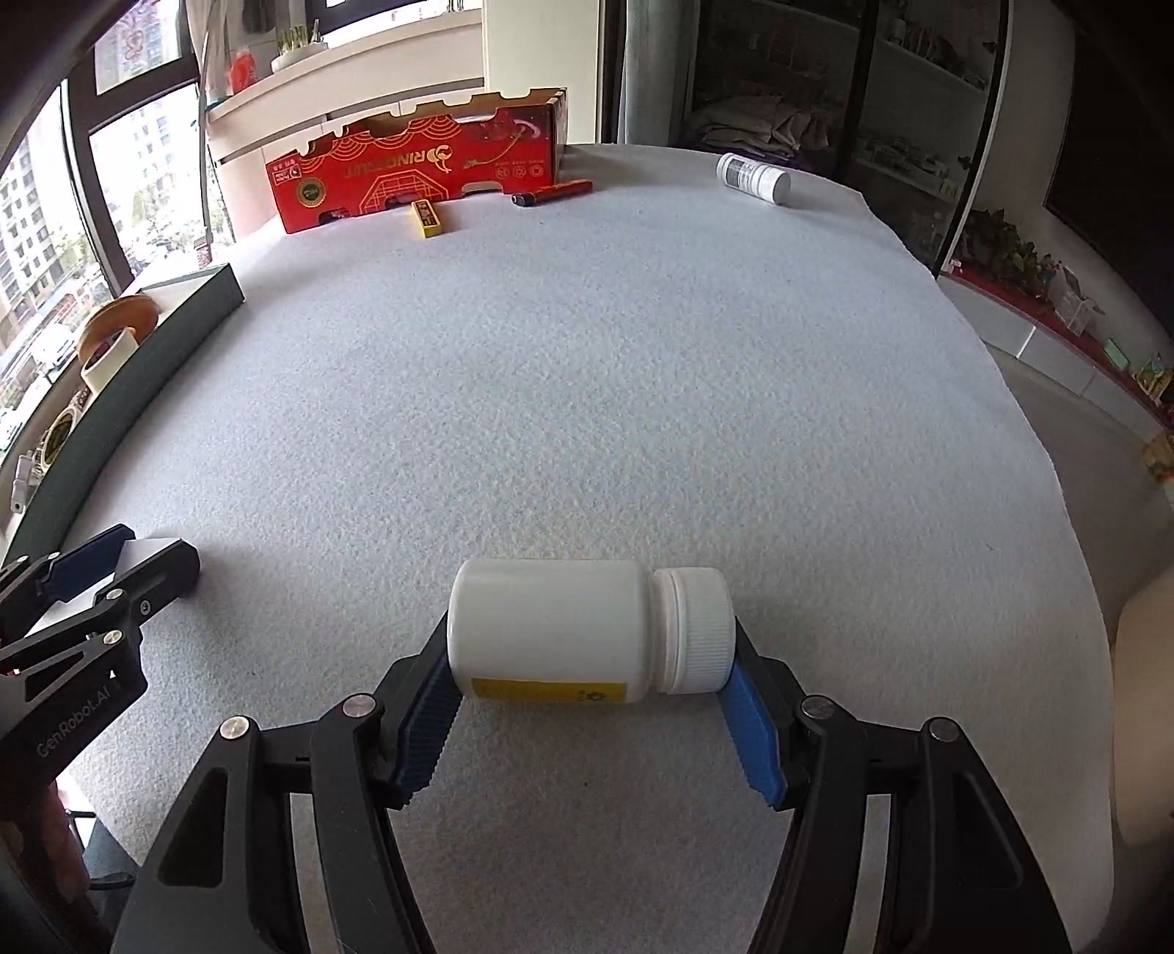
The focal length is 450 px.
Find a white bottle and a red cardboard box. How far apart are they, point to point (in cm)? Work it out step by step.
White bottle: pixel (536, 630), depth ≈ 9.0 cm
Red cardboard box: pixel (442, 150), depth ≈ 29.1 cm
Gap in the image plane ≈ 35.5 cm
Depth gap = 29.1 − 9.0 = 20.1 cm
Straight-line distance = √(gap in the image plane² + depth gap²) = √(35.5² + 20.1²) = 40.8 cm
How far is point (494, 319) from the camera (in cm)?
21.1
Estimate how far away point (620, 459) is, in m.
0.160
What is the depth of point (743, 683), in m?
0.084
